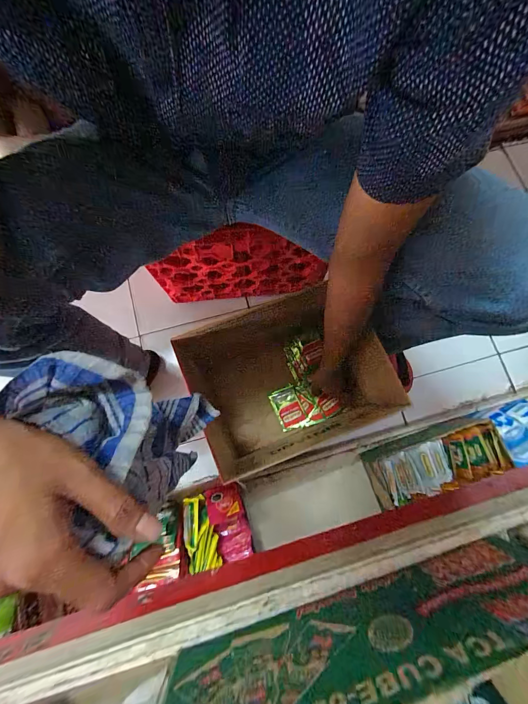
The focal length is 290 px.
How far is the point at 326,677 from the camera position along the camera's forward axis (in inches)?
5.86

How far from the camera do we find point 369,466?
0.587 meters

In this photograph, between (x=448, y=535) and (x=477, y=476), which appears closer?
(x=448, y=535)

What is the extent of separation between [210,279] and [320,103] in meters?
0.404

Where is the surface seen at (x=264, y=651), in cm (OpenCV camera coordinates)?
(0.0, 18.4, 17.5)

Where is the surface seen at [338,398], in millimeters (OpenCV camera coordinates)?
(179, 112, 684)

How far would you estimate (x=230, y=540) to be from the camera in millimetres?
542

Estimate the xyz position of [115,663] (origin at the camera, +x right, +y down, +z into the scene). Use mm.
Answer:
(-99, 208, 191)

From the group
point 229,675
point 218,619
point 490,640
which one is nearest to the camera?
point 490,640

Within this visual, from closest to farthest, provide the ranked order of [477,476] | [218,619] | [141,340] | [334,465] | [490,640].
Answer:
[490,640]
[218,619]
[477,476]
[334,465]
[141,340]

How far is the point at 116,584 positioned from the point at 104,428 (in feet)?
0.375

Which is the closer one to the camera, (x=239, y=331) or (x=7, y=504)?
(x=7, y=504)

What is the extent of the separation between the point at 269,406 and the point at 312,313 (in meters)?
0.258

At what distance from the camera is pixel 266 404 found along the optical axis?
72.6cm

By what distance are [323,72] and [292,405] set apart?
594 mm

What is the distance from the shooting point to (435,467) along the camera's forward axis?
0.552 metres

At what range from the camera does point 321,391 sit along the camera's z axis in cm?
70.2

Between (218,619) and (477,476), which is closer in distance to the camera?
(218,619)

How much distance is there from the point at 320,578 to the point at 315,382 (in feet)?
1.700

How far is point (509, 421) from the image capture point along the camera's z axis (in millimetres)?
591

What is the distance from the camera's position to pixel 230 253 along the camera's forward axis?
21.79 inches

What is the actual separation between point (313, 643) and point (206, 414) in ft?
1.023

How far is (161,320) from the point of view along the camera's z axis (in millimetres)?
769
